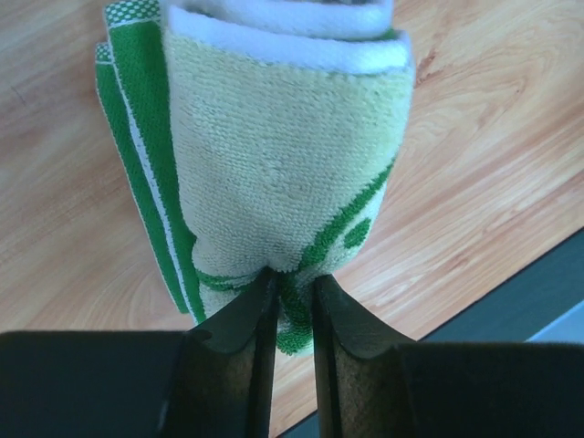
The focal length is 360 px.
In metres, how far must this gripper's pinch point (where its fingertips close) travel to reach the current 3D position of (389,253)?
0.085

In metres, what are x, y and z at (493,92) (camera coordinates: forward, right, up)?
(0.180, 0.099, 0.066)

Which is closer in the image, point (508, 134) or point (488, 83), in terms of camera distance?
point (488, 83)

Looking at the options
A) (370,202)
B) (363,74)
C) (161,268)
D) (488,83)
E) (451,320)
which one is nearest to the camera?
(363,74)

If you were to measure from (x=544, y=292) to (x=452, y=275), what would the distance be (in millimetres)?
137

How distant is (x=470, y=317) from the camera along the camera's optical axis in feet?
0.961

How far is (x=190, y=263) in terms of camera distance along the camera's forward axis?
0.451 ft

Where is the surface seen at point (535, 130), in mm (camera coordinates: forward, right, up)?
(207, 139, 54)

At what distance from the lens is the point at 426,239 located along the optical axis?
22.0 cm

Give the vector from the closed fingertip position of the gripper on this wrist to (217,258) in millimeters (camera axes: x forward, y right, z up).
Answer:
(-30, -26, 8)

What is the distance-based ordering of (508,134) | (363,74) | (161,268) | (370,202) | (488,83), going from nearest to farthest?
(363,74), (370,202), (161,268), (488,83), (508,134)

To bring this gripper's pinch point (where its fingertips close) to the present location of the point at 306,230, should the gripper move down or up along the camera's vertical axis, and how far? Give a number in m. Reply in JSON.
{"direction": "up", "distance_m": 0.018}

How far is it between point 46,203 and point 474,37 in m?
0.188

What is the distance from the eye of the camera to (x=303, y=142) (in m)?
0.090

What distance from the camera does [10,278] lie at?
0.438ft

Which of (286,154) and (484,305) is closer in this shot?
(286,154)

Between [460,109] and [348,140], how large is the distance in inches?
4.59

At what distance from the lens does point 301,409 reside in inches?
10.52

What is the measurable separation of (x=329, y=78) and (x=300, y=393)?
9.21 inches

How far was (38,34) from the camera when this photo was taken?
0.332ft

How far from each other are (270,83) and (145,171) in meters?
0.059

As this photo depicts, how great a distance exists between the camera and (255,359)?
0.064m

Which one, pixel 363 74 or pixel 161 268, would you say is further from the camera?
pixel 161 268

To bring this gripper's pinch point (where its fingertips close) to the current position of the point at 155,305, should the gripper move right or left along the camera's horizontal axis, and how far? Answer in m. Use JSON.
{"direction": "left", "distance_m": 0.066}

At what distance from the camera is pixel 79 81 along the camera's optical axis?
0.363 ft

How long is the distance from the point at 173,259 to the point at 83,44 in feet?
0.256

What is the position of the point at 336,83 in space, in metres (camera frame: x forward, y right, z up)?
(0.082, 0.009, 0.032)
